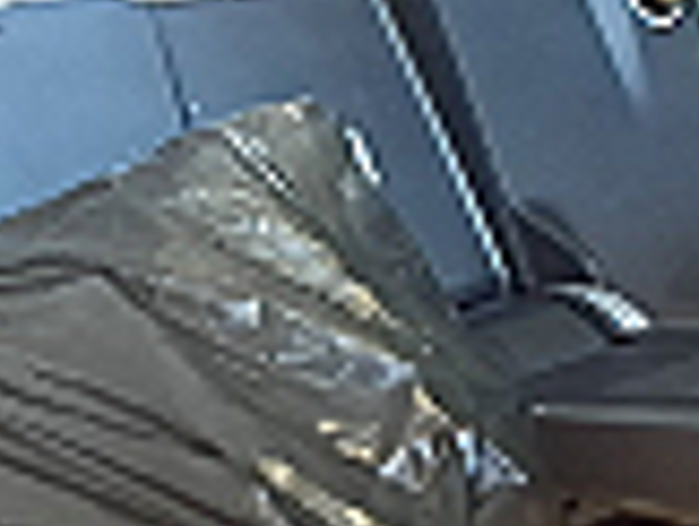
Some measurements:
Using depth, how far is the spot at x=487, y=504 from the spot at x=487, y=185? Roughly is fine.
385 millimetres
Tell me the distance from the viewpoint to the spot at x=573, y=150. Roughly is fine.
553 millimetres
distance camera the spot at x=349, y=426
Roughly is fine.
153 millimetres
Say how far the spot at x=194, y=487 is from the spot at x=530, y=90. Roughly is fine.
466 millimetres
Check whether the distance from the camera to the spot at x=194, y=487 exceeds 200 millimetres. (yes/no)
no
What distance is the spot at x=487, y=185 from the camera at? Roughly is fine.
530 millimetres
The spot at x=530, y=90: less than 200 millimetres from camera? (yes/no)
no
